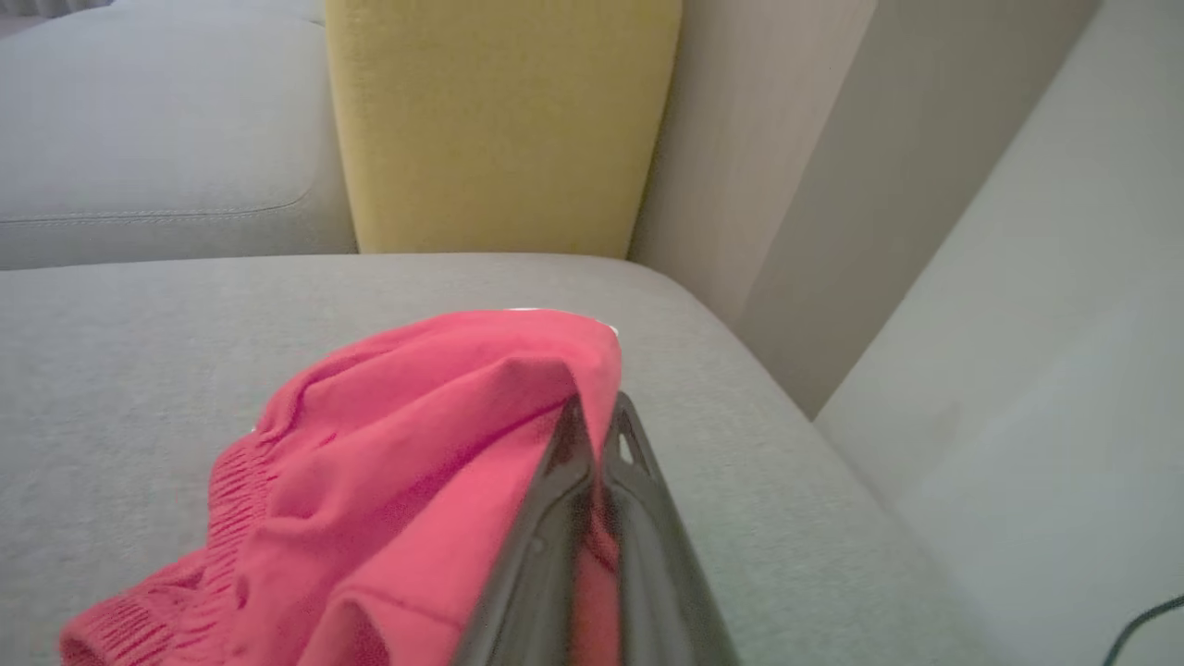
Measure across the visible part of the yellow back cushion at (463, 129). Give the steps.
Physical span ≈ 30.2 cm
Opposite edges: (337, 129), (660, 129)
Span in the image = 660 − 337 = 323 px
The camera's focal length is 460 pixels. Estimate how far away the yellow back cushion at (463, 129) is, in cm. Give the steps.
Depth = focal length × physical span / span in the image = 460 × 30.2 / 323 = 43.0 cm
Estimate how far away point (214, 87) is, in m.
0.593
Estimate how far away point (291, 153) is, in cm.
52.3
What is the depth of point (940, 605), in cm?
19.6
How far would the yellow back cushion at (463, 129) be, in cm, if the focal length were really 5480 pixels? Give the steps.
Depth = focal length × physical span / span in the image = 5480 × 30.2 / 323 = 512.4 cm
